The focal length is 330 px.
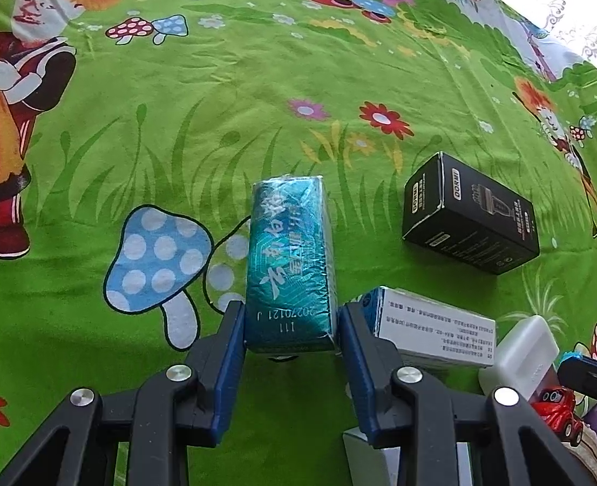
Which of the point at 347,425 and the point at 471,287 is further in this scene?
the point at 471,287

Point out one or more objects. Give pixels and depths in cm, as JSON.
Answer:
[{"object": "teal wrapped box", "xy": [289, 265], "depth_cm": 10.9}, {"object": "black box", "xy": [470, 214], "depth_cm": 15.4}, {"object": "white printed box", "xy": [432, 327], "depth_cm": 12.8}]

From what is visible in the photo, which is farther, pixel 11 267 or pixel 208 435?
pixel 11 267

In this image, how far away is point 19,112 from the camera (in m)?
0.137

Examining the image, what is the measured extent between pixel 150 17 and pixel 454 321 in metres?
0.287

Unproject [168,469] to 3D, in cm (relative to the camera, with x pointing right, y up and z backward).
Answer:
(-2.3, -4.1, -4.6)

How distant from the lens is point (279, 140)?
0.599 ft

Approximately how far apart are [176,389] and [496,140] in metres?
0.317

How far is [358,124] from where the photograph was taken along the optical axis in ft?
0.677

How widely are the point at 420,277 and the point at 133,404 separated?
156 mm

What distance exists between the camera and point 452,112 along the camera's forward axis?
10.04 inches

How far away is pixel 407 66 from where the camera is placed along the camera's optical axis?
263 mm

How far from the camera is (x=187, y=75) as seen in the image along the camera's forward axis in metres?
0.184

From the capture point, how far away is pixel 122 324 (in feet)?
0.401

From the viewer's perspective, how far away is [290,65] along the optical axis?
0.700 feet

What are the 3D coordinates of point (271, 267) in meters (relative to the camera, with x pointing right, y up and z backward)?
(-0.009, -0.008, -0.110)

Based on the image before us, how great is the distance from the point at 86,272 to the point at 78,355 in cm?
3.7
